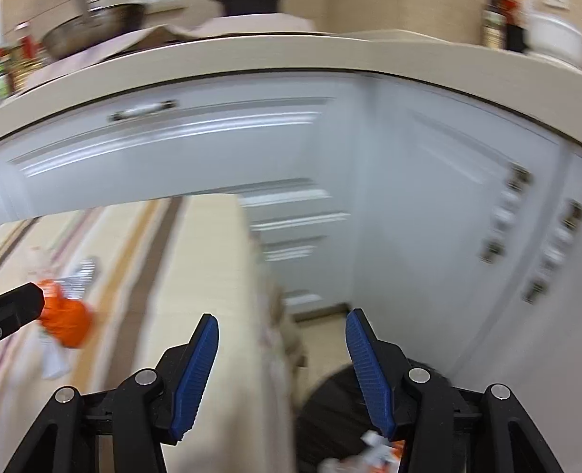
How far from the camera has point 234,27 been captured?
19.22 inches

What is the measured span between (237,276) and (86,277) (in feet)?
0.50

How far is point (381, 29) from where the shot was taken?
0.56 metres

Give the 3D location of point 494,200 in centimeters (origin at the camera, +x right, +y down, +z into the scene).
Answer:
(24.0, -4.4, 28.2)

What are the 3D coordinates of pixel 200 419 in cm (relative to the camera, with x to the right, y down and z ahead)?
(-5.5, 11.1, 14.6)

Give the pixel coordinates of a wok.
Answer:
(97,25)

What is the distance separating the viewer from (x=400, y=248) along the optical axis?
1.716 feet

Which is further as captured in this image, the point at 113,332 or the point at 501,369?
the point at 501,369

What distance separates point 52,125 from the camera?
0.37m

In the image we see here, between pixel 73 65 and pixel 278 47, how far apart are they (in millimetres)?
460

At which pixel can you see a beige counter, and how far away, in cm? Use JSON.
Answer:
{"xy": [230, 61], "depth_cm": 40.2}

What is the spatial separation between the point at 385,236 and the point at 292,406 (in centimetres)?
37.6

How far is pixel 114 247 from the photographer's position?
29.2 cm

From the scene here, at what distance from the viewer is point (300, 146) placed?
1.778ft

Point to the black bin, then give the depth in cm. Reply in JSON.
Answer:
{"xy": [325, 413], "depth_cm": 37.0}

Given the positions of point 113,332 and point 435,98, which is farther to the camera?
point 435,98

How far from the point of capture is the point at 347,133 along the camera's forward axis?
0.55 meters

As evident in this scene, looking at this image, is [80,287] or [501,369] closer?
[80,287]

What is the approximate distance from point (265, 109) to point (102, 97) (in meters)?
0.29

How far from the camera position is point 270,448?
0.502ft
